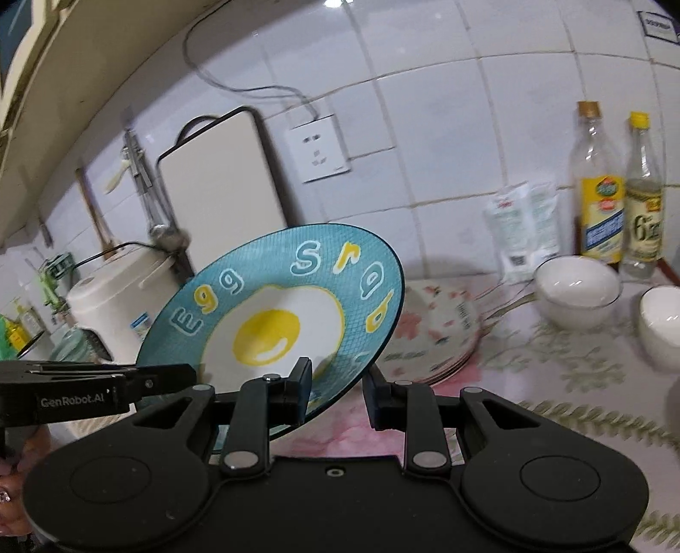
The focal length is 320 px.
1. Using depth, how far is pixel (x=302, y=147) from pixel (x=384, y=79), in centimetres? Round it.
Roughly 17 cm in a straight line.
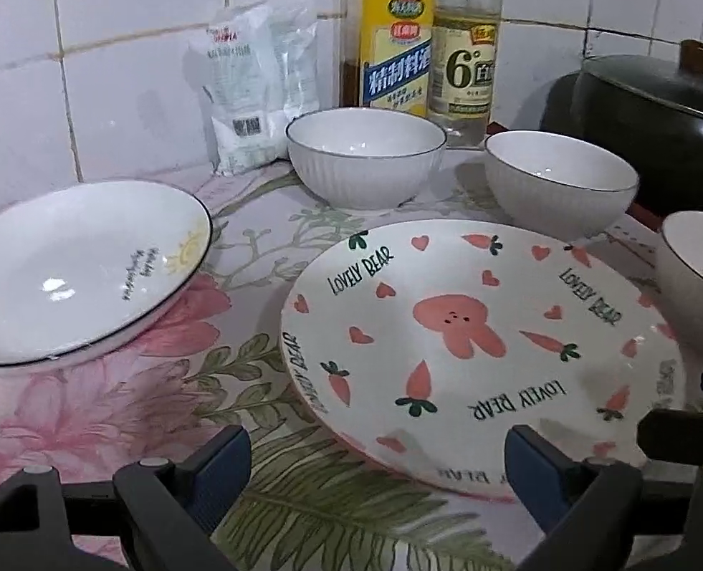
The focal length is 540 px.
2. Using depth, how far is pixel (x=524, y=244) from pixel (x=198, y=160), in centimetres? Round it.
Roughly 31 cm in a straight line.
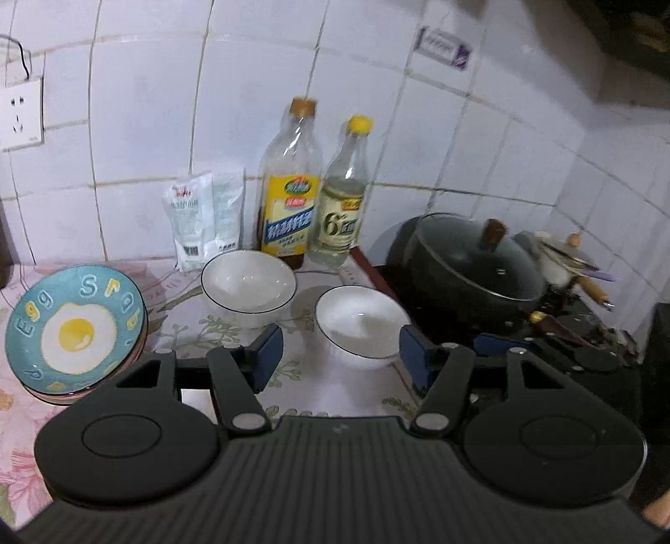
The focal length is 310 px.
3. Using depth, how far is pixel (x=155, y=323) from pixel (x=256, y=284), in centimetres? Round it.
Roughly 15 cm in a straight line.
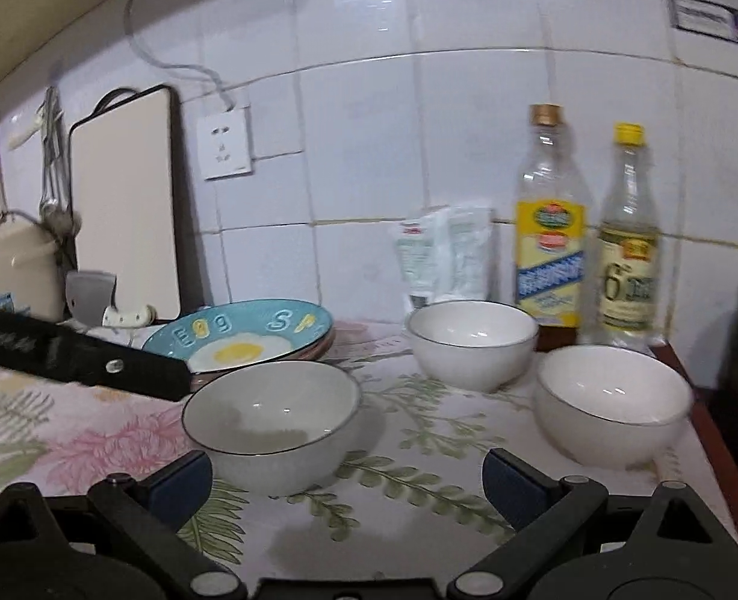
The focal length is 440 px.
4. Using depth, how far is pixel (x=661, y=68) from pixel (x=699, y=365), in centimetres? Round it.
Roughly 36 cm in a straight line.
